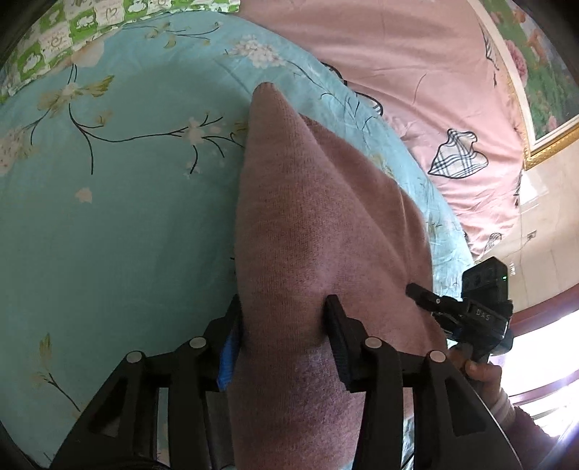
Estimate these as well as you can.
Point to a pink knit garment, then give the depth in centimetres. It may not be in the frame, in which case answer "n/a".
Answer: (318, 224), 11.9 cm
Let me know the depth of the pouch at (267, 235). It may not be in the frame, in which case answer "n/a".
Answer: n/a
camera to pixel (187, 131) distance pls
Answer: 15.5 cm
